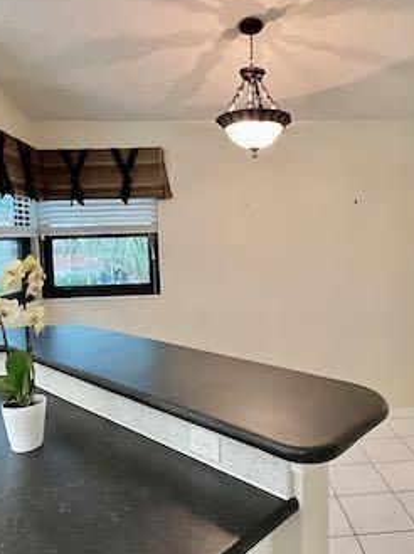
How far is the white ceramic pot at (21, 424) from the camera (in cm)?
137.1
